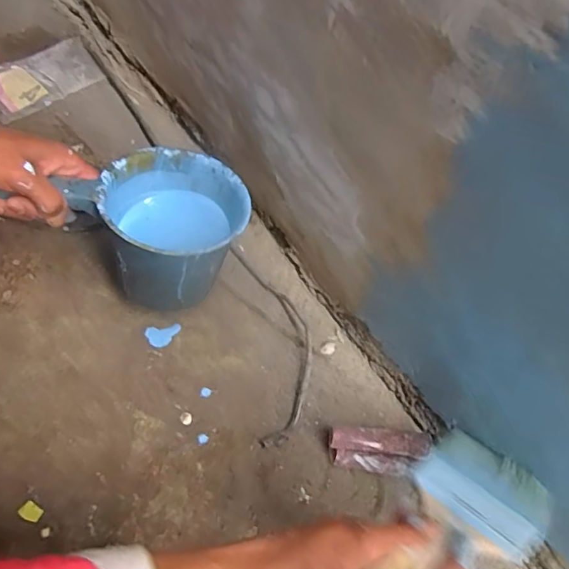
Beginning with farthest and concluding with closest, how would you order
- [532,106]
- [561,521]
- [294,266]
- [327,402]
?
1. [294,266]
2. [327,402]
3. [561,521]
4. [532,106]

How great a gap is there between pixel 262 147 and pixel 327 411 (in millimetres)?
295

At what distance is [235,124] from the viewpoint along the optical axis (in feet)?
1.833

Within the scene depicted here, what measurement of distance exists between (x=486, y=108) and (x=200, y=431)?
0.395 m

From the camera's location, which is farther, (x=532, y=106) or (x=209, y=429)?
(x=209, y=429)

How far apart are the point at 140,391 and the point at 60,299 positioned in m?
0.143

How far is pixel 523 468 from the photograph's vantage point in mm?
438

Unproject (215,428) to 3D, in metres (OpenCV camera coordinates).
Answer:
(-0.073, 0.151, 0.522)

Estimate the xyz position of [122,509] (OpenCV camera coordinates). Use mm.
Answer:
(-155, 215, 471)

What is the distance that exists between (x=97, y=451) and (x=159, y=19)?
1.605 feet

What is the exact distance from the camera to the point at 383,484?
52.0 cm

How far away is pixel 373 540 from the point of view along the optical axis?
0.364 m

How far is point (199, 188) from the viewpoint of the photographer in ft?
1.747

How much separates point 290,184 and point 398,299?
165 mm

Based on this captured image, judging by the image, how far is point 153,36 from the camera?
24.38 inches

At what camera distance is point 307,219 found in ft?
1.739

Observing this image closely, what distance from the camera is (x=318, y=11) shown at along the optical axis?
0.365 metres

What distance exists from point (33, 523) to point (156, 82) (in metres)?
0.558

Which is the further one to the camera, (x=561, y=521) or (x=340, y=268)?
(x=340, y=268)

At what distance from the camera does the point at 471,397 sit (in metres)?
0.449

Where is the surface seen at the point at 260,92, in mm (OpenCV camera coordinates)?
(-24, -186, 482)

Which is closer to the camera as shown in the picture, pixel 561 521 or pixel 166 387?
pixel 561 521

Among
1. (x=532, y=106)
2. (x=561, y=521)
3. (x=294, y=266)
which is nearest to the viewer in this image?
(x=532, y=106)
